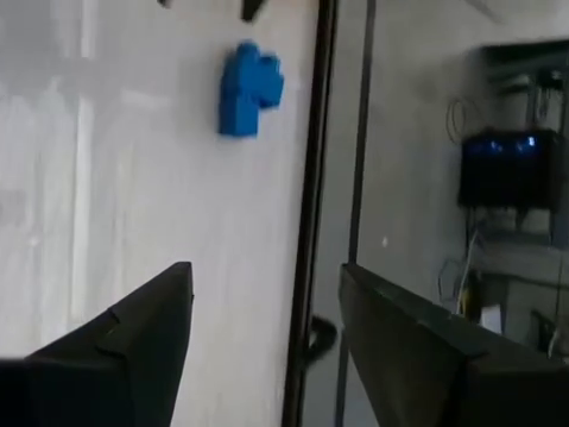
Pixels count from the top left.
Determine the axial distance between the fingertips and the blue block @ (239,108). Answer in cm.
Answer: 33.4
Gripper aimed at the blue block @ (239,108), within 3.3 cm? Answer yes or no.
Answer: yes
